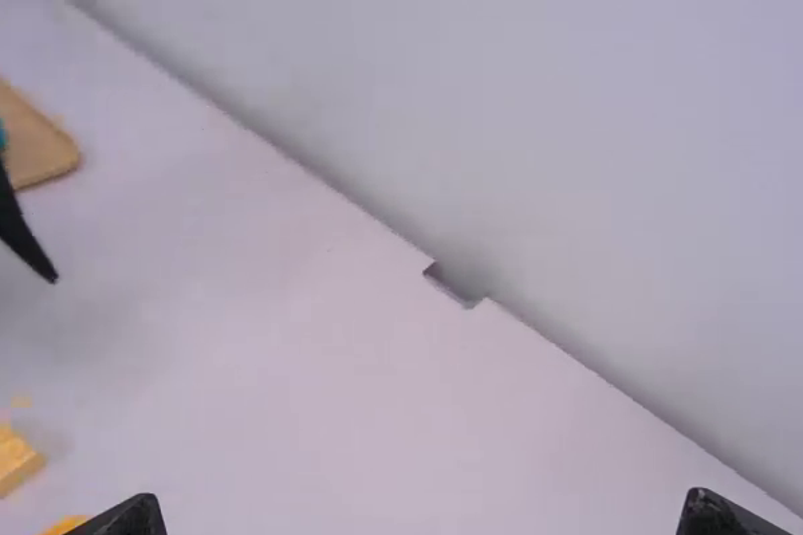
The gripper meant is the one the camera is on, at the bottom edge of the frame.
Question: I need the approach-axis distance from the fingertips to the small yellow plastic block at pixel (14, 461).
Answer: ~18.2 cm

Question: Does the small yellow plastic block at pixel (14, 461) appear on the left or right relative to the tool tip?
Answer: Left

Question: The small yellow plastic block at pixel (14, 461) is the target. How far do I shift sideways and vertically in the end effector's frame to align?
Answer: Left by 25.3 cm / down by 14.3 cm

